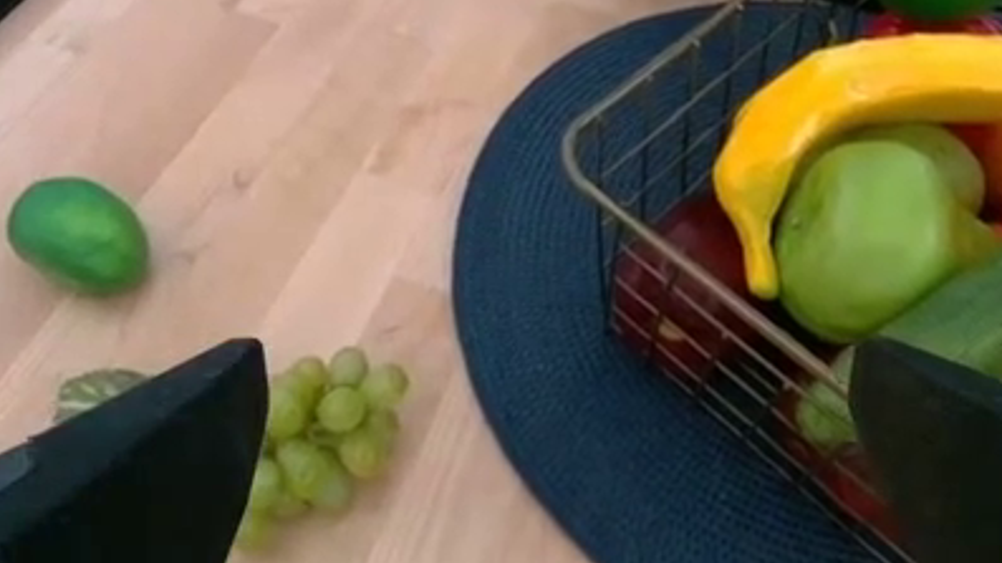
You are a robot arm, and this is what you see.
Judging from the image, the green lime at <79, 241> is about 6.5 centimetres long.
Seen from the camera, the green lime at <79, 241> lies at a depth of 36.0 centimetres.
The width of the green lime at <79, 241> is 4.6 centimetres.
